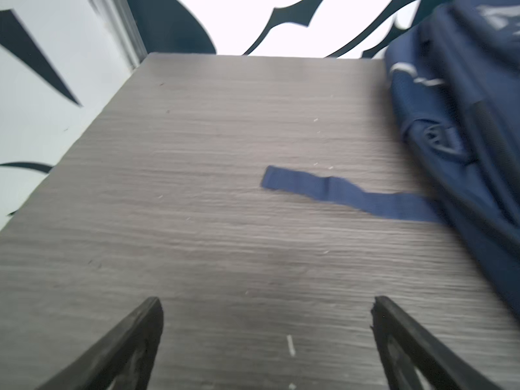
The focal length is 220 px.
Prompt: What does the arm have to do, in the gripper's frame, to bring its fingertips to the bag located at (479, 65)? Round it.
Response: right by 0.20 meters, up by 0.09 meters, forward by 0.17 meters

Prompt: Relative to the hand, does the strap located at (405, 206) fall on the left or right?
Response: right

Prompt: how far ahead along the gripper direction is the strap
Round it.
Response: 0.10 meters

